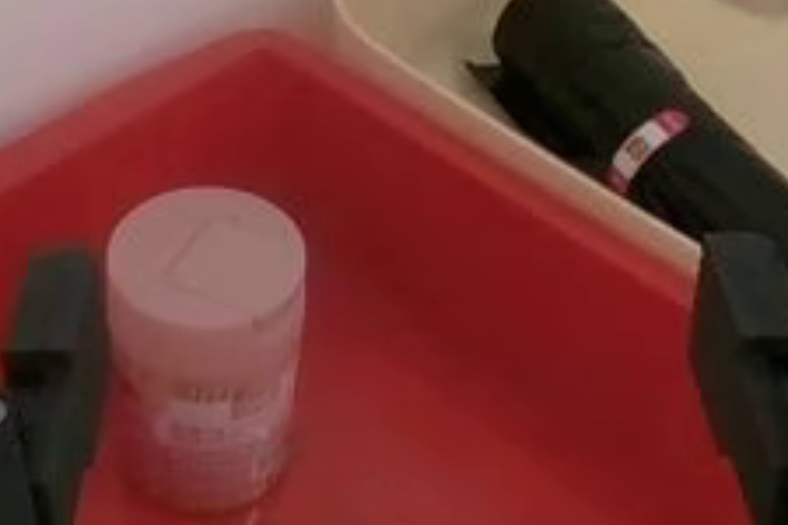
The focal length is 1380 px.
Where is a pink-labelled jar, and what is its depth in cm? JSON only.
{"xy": [208, 341], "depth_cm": 33.4}
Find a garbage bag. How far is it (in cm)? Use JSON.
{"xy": [684, 148], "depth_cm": 46.1}
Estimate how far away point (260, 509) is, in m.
0.39
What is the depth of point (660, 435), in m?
0.38
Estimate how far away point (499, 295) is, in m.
0.41
